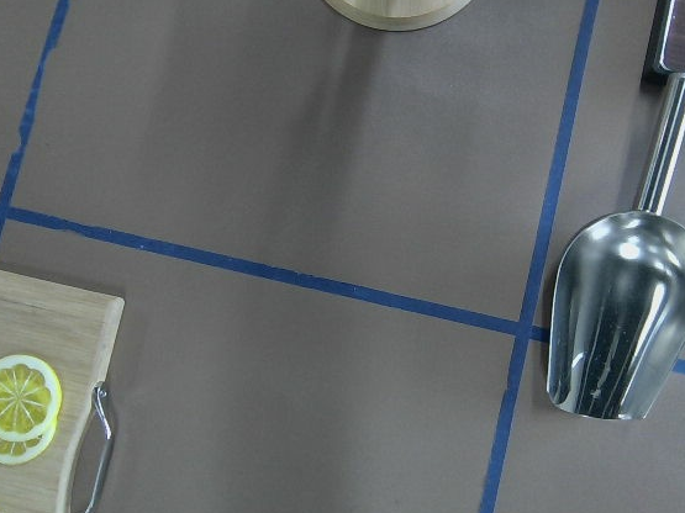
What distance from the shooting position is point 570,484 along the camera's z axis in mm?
399

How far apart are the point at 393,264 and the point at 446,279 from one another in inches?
1.58

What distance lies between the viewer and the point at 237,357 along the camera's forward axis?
42.1cm

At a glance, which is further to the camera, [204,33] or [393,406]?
[204,33]

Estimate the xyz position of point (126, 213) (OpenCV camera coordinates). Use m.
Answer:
(-0.162, -0.032, 0.434)

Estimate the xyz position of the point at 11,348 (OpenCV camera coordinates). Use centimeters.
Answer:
(-23.5, 6.5, 41.5)

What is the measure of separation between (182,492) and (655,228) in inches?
14.62

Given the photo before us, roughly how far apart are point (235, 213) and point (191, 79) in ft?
0.36

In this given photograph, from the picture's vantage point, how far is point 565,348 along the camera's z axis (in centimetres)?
38.8

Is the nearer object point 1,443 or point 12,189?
point 1,443

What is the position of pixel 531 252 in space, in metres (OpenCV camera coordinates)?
(0.138, -0.003, 0.413)

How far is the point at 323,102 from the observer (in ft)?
1.41

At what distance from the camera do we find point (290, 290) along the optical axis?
16.61 inches

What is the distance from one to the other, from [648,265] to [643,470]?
14.8cm

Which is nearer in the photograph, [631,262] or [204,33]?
[631,262]

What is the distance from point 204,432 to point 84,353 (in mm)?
101

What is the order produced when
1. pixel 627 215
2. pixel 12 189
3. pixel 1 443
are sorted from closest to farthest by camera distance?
pixel 627 215 → pixel 1 443 → pixel 12 189

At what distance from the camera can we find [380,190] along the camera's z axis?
1.388 feet

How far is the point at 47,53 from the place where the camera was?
447mm

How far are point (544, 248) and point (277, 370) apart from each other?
214 mm

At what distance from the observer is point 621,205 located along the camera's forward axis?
412 millimetres

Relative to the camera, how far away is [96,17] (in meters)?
0.45

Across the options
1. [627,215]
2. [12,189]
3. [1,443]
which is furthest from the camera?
[12,189]
